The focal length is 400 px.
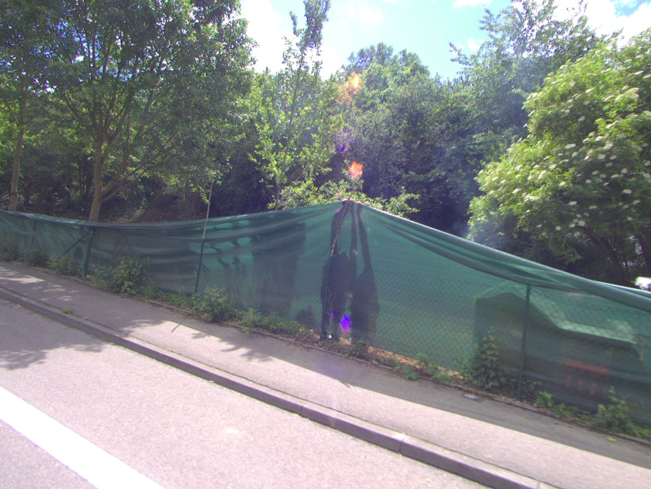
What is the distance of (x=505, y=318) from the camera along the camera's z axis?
15.8ft

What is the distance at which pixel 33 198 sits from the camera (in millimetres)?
32082

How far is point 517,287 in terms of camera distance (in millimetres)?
4666

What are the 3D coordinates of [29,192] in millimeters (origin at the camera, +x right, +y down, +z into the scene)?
(-19430, -3258, 26965)

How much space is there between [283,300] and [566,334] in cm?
400

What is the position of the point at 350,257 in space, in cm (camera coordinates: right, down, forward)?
(38, 19, 592)

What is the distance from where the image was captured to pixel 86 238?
9.72 metres

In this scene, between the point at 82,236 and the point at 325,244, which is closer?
the point at 325,244

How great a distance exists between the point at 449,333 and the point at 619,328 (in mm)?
1769

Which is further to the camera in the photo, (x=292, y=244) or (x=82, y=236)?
(x=82, y=236)

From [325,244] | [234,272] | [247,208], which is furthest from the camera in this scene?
[247,208]

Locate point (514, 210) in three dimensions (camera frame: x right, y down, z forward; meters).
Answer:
(4.01, -0.68, 8.42)

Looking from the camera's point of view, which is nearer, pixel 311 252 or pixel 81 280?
pixel 311 252

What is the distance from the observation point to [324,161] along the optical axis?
1011cm

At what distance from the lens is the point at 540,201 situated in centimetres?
786

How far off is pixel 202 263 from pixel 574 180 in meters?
7.49

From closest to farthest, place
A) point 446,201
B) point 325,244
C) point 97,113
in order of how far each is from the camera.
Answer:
1. point 325,244
2. point 97,113
3. point 446,201

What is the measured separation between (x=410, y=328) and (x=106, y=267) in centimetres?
711

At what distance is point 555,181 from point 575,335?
4492 mm

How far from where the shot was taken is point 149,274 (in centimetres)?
800

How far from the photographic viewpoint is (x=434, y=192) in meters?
18.5

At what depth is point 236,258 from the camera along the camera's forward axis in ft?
23.5

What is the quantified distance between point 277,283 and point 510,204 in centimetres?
643
